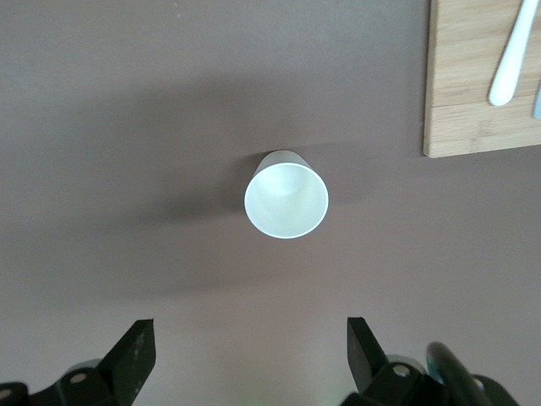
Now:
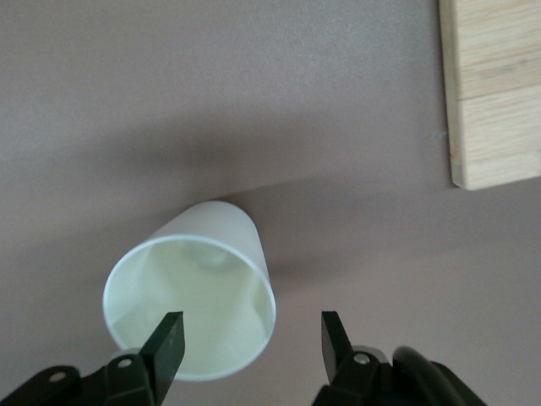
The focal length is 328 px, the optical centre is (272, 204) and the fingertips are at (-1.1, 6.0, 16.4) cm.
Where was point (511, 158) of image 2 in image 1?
[456, 142]
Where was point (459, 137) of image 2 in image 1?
[429, 127]
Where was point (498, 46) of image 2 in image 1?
[455, 80]
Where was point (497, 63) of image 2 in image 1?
[453, 89]
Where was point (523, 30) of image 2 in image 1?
[469, 73]
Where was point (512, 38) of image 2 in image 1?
[463, 76]
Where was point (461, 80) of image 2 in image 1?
[433, 96]
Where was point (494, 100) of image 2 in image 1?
[450, 109]
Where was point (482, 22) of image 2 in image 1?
[448, 66]
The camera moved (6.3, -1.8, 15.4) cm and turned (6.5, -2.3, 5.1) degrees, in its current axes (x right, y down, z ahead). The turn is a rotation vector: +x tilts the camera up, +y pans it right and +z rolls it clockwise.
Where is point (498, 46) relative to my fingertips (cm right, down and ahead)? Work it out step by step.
In image 1: (455, 80)
Lens distortion: small
Corrected for the turn = (455, 80) rotated by (-6.5, 2.3, -5.1) degrees = (455, 103)
Parallax in y = 103 − 46 = 57 px
Pixels from centre = 103 − 204 = -101 px
Depth = (focal length × move down − pixels from centre × move ahead) ÷ parallax = (328 × (-1.8) − (-101) × 15.4) ÷ 57 = (-590.4 − (-1555.4)) ÷ 57 = 965 ÷ 57 = 16.9 cm
Right of the camera ≈ 11.8 cm
Down from the camera ≈ -8.3 cm
Offset = (right, down, depth) − fingertips = (11.8, -8.3, 16.9) − (-1.1, 6.0, 16.4) = (12.9, -14.3, 0.5) cm
Would closing now pinch that exact spot? no
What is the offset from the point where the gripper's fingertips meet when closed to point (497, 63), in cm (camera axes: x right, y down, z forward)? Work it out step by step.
In image 1: (453, 89)
Lens distortion: small
Corrected for the turn = (453, 89) rotated by (-6.5, 2.3, -5.1) degrees = (454, 111)
Parallax in y = 111 − 63 = 48 px
Pixels from centre = 111 − 204 = -93 px
Depth = (focal length × move down − pixels from centre × move ahead) ÷ parallax = (328 × (-1.8) − (-93) × 15.4) ÷ 48 = (-590.4 − (-1432.2)) ÷ 48 = 841.8 ÷ 48 = 17.5 cm
Right of the camera ≈ 12.2 cm
Down from the camera ≈ -7.6 cm
Offset = (right, down, depth) − fingertips = (12.2, -7.6, 17.5) − (-1.1, 6.0, 16.4) = (13.3, -13.6, 1.1) cm
Would closing now pinch that exact spot? no
